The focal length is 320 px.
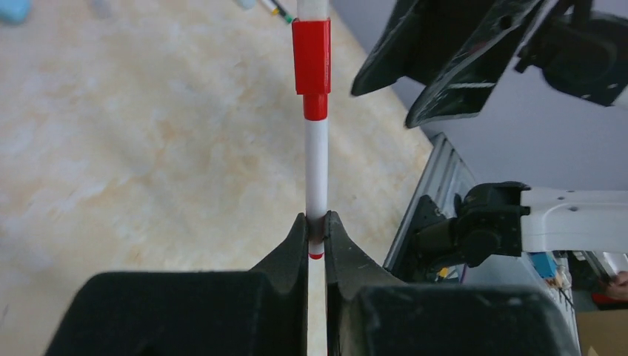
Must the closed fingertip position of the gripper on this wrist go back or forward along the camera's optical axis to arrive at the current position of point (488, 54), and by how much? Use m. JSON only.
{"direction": "forward", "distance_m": 0.061}

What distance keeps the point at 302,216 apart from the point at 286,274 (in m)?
0.06

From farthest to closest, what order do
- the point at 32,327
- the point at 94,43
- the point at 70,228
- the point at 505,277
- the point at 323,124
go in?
1. the point at 505,277
2. the point at 94,43
3. the point at 70,228
4. the point at 32,327
5. the point at 323,124

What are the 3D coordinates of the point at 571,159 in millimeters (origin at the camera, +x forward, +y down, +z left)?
(604, -35, -481)

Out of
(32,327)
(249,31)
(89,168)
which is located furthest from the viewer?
(249,31)

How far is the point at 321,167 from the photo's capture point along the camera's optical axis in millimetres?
128

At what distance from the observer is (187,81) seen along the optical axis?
0.32 metres

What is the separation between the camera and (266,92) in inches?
15.37

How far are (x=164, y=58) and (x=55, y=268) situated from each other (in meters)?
0.21

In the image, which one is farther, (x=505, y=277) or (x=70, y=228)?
(x=505, y=277)

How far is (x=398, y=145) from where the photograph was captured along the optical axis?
1.801 feet

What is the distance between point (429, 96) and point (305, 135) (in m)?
0.10

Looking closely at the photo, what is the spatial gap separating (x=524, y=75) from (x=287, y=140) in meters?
0.47

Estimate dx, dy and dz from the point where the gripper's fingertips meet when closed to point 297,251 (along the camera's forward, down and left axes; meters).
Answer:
(-0.052, 0.003, 0.007)

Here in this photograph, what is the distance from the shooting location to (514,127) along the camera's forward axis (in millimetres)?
620

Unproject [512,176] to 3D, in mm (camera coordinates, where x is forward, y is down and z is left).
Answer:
(674, -4, -409)

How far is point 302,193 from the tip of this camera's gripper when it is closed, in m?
0.22

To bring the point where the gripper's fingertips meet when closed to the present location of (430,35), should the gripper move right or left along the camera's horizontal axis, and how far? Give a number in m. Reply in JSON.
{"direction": "right", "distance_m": 0.081}

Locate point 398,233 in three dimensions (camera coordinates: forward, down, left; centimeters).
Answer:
(45.6, 8.0, -11.3)

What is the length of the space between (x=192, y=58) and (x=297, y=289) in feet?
1.09

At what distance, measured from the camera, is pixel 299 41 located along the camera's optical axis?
0.331 feet

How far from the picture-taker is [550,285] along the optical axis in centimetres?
75.1

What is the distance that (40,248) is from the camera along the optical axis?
0.20 m

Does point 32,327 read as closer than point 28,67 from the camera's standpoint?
Yes

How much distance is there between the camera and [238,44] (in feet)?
1.27

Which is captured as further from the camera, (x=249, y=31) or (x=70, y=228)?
(x=249, y=31)

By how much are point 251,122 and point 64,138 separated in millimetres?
170
